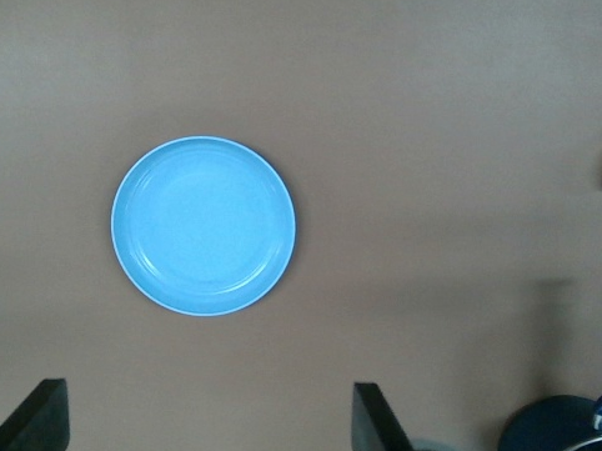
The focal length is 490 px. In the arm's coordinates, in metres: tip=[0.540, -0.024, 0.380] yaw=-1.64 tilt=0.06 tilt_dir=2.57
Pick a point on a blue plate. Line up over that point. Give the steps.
Blue plate: at (202, 221)
Going straight down, the gripper lands at: (242, 215)
Error right in the picture ≈ -0.045 m
Error up in the picture ≈ -0.007 m
Picture right, in the arm's axes = (cos(yaw), sin(yaw)) = (cos(-1.64), sin(-1.64)) = (-0.069, -0.998)
Picture up, in the arm's axes = (-sin(yaw), cos(yaw)) = (0.998, -0.069)
Move = error right × picture right + error up × picture up = -0.045 × (-0.069, -0.998) + (-0.007) × (0.998, -0.069) = (-0.004, 0.045) m
Goal = tip + move = (0.540, -0.024) + (-0.004, 0.045) = (0.536, 0.021) m
Distance to move = √((-0.004)² + 0.045²) = 0.045 m
Lined up before moving (within 0.02 m)? 0.045 ≥ 0.02, so no
